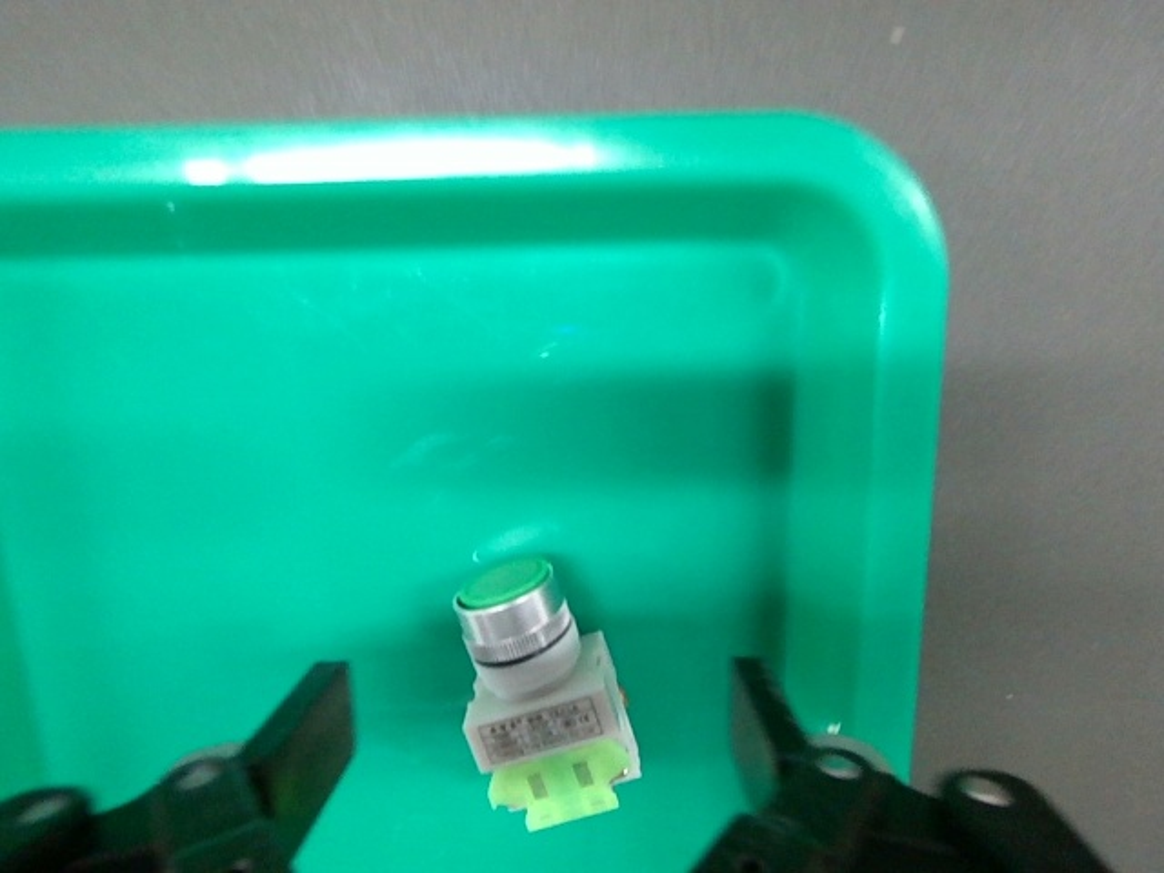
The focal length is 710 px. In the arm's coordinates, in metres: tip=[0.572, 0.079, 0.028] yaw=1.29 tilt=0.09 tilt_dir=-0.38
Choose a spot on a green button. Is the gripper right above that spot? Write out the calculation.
Green button: pixel (531, 695)
Spot straight below the gripper: (545, 694)
Gap right in the picture ≈ -0.004 m
Gap up in the picture ≈ -0.001 m
Picture right, in the arm's axes = (cos(yaw), sin(yaw)) = (cos(1.29), sin(1.29)) = (0.277, 0.961)
Picture up, in the arm's axes = (-sin(yaw), cos(yaw)) = (-0.961, 0.277)
Move = gap right × picture right + gap up × picture up = -0.004 × (0.277, 0.961) + (-0.001) × (-0.961, 0.277) = (0.000, -0.004) m
Target = tip + move = (0.572, 0.079) + (0.000, -0.004) = (0.572, 0.075) m
Length of the move = √(0.000² + (-0.004)²) = 0.004 m
Lined up (within 0.02 m)? 0.004 < 0.02, so yes
